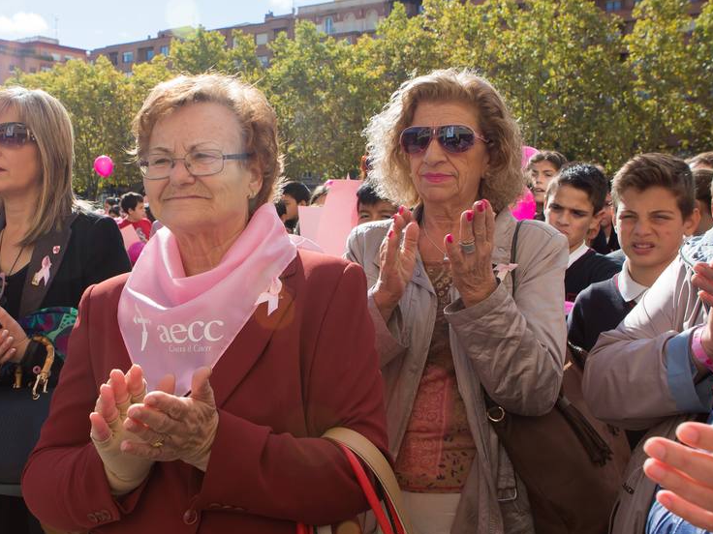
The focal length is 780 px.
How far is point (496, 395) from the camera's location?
2.20 metres

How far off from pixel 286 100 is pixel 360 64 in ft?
11.7

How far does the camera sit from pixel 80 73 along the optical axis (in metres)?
42.0

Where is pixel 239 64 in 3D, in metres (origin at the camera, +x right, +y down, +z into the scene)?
(-6.42, -11.18, 41.98)

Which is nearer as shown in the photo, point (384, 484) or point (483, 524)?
point (384, 484)

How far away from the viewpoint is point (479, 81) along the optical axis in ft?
8.57

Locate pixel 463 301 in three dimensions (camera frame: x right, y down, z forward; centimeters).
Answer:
(29, 9, 217)

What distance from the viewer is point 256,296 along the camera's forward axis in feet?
6.03

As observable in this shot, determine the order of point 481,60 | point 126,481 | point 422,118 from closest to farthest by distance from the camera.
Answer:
1. point 126,481
2. point 422,118
3. point 481,60

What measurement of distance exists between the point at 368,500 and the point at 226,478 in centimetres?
32

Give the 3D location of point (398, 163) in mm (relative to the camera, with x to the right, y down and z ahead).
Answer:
(143, -366, 2745)

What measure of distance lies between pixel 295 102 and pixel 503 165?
102ft

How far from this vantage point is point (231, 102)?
2.05 meters

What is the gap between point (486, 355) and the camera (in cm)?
214

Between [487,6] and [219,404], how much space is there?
3381cm

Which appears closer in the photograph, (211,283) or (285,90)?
(211,283)

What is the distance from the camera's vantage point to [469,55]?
29.2 m

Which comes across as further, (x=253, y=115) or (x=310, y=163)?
(x=310, y=163)

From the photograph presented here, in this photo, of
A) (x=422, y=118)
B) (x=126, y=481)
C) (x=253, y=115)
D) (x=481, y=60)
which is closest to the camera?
(x=126, y=481)

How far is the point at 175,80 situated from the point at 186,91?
0.18 feet

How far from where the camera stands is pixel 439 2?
3230cm

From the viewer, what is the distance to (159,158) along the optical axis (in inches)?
78.8

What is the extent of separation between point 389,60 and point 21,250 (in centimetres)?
3109
